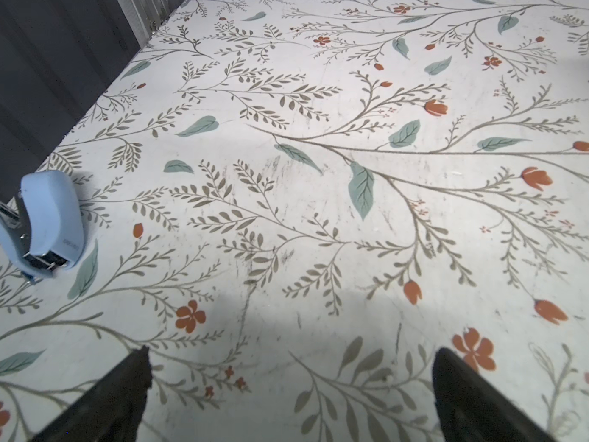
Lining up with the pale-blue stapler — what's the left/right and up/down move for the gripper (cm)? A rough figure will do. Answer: Left 13 centimeters / up 1 centimeter.
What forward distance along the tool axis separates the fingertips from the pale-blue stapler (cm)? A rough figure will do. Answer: 6 centimeters.
